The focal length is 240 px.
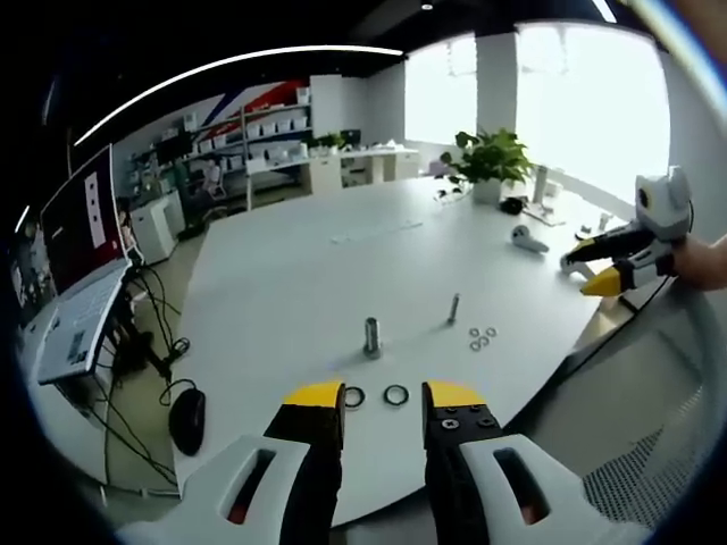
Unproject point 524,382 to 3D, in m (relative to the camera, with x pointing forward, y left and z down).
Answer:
(0.290, -0.216, 0.156)

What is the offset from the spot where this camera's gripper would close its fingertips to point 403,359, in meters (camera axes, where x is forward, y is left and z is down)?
(0.220, -0.038, 0.071)

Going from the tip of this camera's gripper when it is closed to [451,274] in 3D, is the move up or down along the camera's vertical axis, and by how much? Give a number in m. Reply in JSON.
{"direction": "up", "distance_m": 0.059}

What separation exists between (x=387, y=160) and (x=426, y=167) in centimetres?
74.1

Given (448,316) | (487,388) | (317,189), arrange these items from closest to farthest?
(487,388) < (448,316) < (317,189)

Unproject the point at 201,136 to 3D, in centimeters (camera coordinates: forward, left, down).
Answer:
(355.4, 398.3, -314.7)

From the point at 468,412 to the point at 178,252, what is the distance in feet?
13.564

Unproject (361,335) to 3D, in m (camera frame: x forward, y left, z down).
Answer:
(0.387, 0.030, 0.095)

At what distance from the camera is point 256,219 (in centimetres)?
89.7

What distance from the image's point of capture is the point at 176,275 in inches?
86.93

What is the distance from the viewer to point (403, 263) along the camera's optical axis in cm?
56.6

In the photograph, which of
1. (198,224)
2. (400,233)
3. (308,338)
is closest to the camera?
(308,338)

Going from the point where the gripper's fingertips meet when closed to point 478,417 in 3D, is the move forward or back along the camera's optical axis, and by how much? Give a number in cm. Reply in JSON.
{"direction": "back", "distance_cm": 5.3}

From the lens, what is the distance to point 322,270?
0.549 metres

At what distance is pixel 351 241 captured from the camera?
676mm

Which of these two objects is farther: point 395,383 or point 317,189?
point 317,189

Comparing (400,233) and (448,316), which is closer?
(448,316)

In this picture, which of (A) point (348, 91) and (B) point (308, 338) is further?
(A) point (348, 91)

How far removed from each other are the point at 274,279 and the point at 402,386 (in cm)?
38.1

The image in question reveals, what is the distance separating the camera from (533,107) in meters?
1.738

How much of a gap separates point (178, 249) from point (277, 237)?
140.87 inches

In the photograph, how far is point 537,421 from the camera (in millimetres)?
232

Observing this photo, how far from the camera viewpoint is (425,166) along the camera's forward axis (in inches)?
146.40

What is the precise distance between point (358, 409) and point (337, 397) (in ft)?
0.738

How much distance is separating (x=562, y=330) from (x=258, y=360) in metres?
0.552

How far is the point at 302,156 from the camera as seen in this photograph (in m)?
2.888

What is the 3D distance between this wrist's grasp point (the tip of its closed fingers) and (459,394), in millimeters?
52
